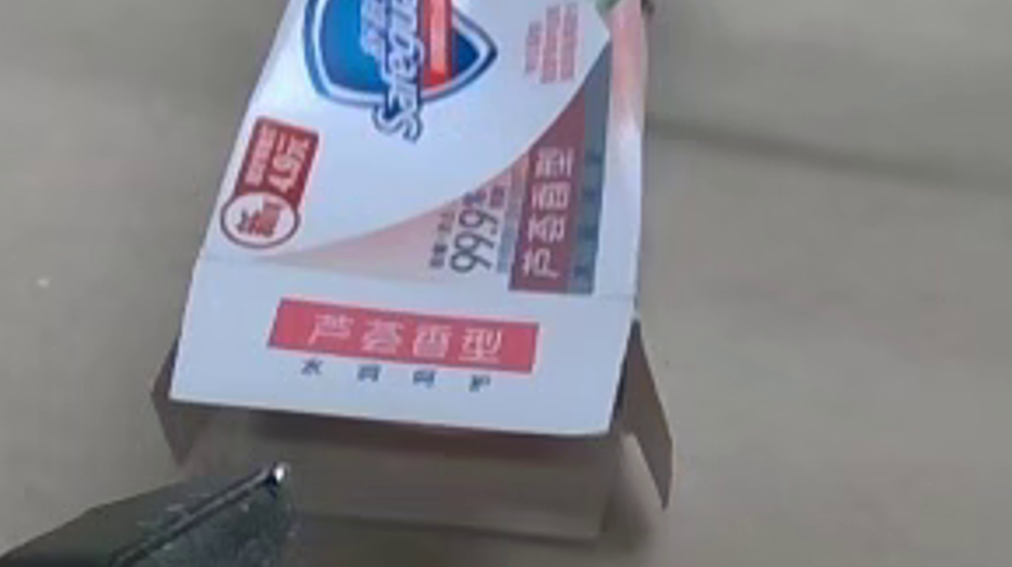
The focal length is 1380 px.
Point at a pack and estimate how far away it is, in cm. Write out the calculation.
Location: (432, 141)
Edge pixels: (250, 106), (642, 159)
Size in pixels = sqrt((642 - 250)^2 + (159 - 106)^2) = 396 px
Real size ≈ 5.7 cm
Distance from the camera = focal length * real size / size in pixels = 1380 * 5.7 / 396 = 19.9 cm
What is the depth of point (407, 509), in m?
0.185
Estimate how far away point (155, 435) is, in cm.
19.9
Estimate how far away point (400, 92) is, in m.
0.207
